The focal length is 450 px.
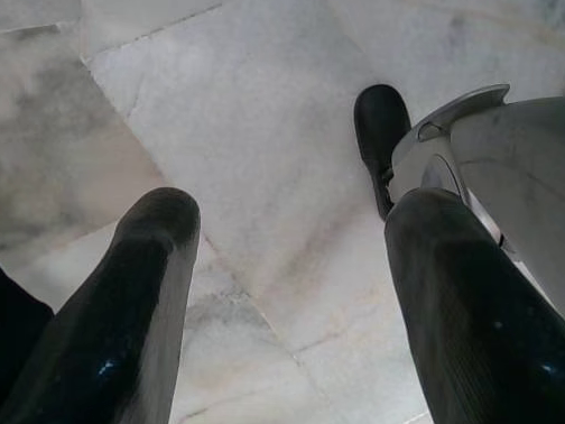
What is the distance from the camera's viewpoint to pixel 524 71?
563mm

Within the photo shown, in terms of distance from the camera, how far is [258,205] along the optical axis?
616 millimetres

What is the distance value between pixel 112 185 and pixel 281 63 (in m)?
0.28

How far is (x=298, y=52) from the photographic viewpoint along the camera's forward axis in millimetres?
568

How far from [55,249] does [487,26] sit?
648mm

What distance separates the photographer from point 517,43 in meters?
0.56

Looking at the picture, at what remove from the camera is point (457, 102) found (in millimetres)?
280

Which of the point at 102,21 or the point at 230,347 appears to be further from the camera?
the point at 230,347

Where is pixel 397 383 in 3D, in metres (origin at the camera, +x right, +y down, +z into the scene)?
(0.164, 0.246, 0.664)

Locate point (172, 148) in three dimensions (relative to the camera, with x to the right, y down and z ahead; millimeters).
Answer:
(-149, -85, 601)

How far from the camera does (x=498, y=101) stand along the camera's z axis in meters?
0.26

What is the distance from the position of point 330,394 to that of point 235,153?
0.38 metres

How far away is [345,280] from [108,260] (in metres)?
0.58

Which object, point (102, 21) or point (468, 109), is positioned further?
point (102, 21)

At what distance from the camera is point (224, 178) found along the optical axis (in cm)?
60.9

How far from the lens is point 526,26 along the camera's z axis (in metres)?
0.55

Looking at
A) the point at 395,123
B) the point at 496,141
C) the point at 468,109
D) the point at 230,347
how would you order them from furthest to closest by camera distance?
the point at 230,347, the point at 395,123, the point at 468,109, the point at 496,141

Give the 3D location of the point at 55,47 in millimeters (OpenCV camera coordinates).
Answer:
(-302, -218, 577)

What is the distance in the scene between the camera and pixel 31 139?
0.61 m

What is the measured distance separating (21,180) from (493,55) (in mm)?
649

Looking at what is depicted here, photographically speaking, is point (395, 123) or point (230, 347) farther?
point (230, 347)

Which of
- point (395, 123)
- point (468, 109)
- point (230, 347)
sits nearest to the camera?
point (468, 109)

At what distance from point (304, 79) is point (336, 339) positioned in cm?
36.2
